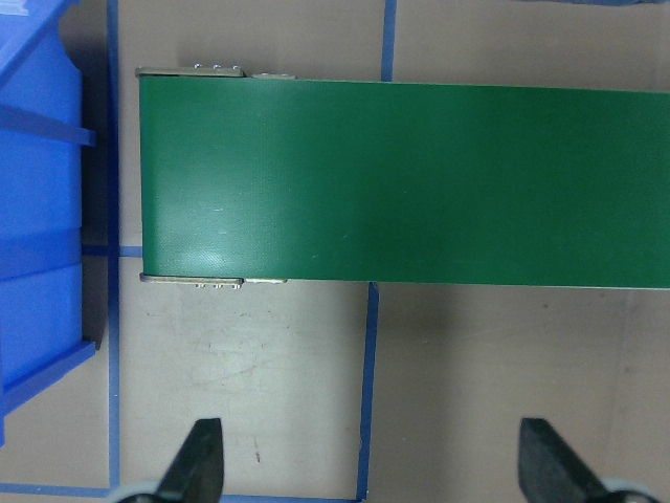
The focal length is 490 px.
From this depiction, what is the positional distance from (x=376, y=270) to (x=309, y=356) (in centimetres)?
12.8

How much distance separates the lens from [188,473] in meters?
0.114

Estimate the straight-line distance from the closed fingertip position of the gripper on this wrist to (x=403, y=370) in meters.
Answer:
0.309

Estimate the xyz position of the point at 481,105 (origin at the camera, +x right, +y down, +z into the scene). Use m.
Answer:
(0.108, -0.112, 0.366)

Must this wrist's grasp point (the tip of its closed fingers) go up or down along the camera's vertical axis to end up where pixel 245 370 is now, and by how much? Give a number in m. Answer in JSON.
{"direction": "down", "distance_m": 0.053}

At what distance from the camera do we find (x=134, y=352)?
455 mm

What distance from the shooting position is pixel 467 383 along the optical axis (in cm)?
46.3

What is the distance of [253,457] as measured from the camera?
469mm

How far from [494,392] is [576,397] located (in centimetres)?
7.9

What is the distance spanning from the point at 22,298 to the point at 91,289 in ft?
0.314

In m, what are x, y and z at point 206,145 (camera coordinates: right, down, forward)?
(-0.099, -0.082, 0.367)

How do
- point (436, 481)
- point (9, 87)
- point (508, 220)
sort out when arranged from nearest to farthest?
point (9, 87), point (508, 220), point (436, 481)

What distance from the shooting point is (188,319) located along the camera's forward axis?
0.452 m

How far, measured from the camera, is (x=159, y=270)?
376 mm

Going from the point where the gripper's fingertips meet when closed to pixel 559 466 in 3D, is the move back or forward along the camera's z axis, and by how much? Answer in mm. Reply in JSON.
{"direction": "back", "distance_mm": 41}

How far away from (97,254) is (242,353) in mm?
160

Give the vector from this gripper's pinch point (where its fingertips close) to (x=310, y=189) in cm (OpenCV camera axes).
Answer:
(-3.3, -10.7, 21.3)

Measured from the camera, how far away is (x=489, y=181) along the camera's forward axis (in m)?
0.374

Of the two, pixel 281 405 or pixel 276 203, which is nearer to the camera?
pixel 276 203

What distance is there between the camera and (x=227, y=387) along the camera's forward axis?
0.460 meters

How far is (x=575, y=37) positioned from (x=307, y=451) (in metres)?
0.452

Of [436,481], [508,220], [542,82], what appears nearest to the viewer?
[508,220]

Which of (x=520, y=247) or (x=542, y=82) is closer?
(x=520, y=247)

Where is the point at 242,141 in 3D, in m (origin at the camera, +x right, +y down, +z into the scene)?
(-0.072, -0.084, 0.368)

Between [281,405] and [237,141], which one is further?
[281,405]

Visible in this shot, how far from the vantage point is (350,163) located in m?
0.371

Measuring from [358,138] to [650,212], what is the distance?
236mm
